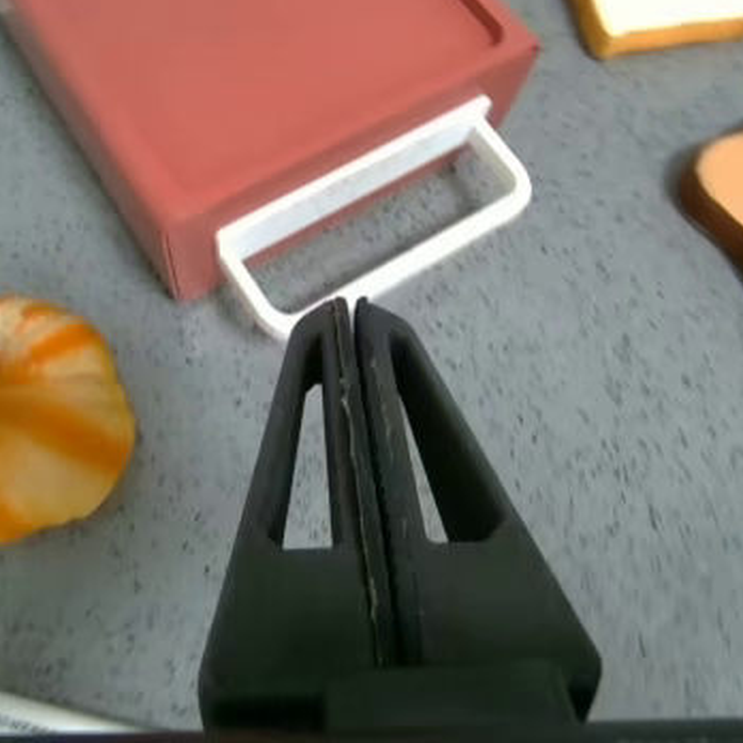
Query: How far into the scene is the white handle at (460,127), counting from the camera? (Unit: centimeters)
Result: 32.9 cm
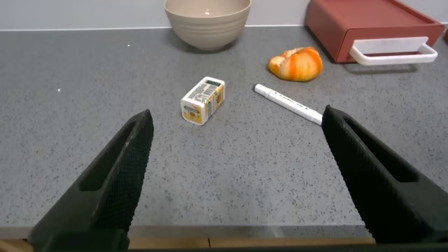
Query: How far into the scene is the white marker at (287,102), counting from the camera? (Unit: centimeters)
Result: 38.4 cm
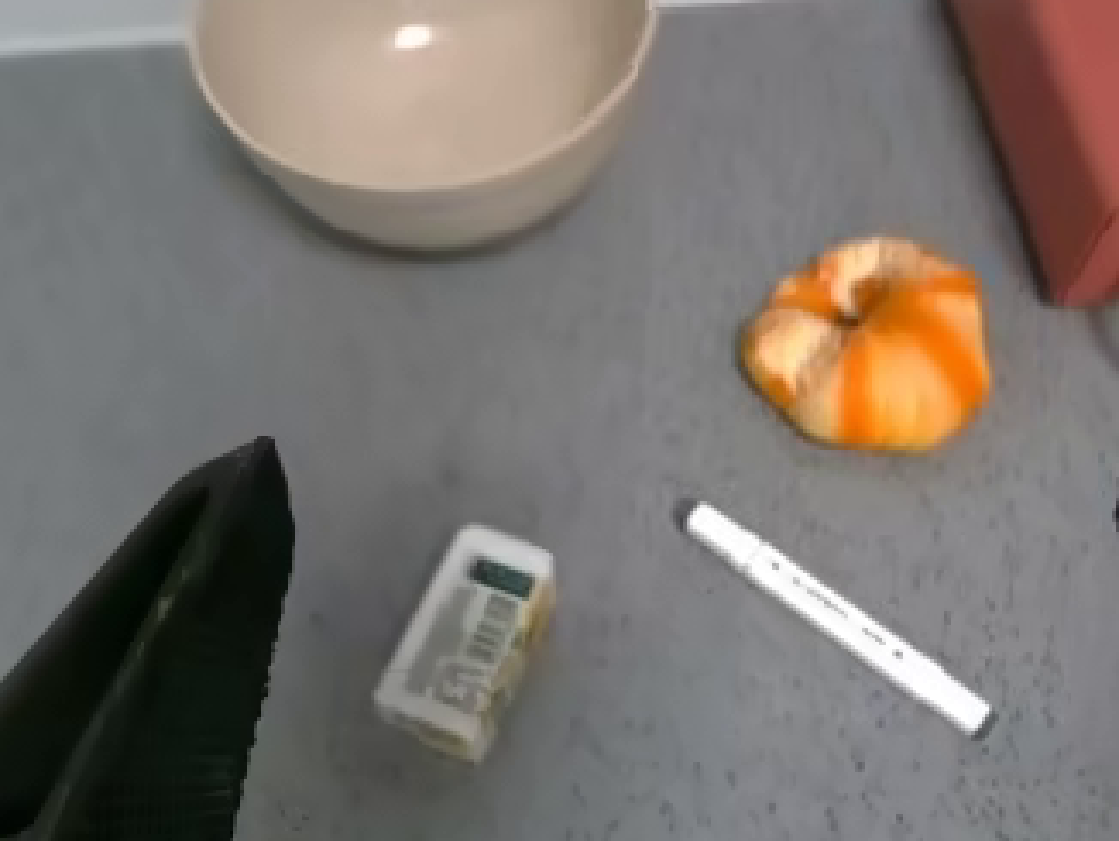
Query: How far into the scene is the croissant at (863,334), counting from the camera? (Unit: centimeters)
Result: 46.5 cm
